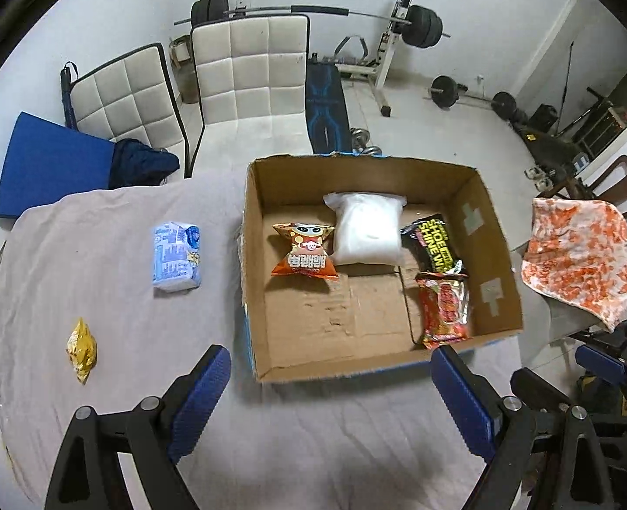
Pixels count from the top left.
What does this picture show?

Two dark gripper arms with blue pads reach over a cloth-covered table holding an open box of packaged items, with chairs and barbells in the background.

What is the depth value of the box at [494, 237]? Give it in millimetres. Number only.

317

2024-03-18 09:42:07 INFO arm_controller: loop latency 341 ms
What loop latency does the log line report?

The log line reports a loop latency of 341 ms.

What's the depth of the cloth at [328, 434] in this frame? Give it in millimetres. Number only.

287

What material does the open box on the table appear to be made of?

Brown cardboard

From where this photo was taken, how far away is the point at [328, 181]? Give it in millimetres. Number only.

357

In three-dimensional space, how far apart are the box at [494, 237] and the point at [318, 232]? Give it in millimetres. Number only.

248

